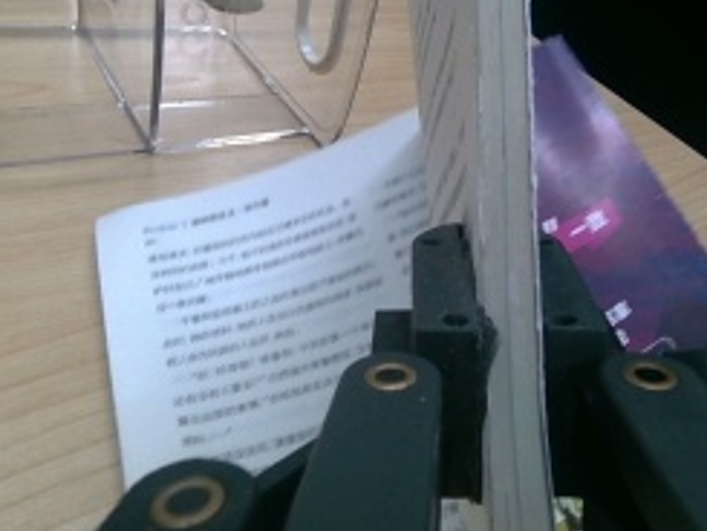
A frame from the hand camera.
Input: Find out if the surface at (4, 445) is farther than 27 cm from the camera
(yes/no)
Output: no
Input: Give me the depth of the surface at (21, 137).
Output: 27.1 cm
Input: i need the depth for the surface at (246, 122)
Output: 31.3 cm
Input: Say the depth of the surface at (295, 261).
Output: 23.3 cm
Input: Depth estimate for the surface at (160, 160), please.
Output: 28.1 cm
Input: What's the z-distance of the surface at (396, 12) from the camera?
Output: 48.2 cm
